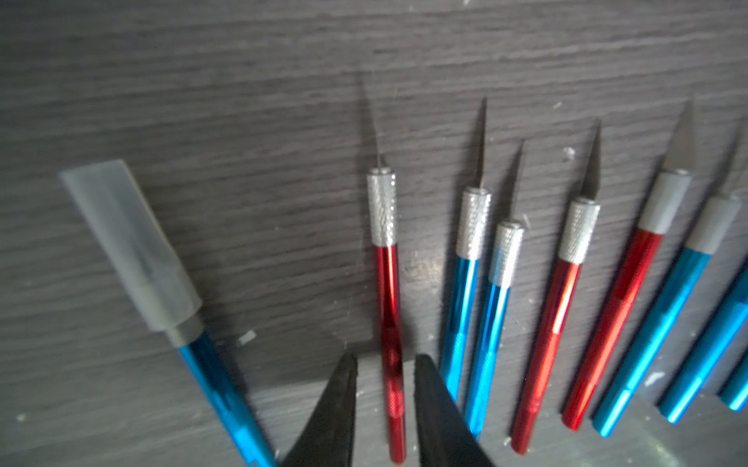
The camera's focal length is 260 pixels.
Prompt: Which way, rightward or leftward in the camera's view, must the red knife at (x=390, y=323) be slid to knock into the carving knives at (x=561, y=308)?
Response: rightward

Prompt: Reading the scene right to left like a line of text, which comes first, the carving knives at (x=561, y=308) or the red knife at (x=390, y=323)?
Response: the carving knives

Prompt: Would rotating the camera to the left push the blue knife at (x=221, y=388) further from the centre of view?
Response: no

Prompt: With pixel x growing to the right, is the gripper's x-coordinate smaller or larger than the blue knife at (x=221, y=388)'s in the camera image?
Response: larger

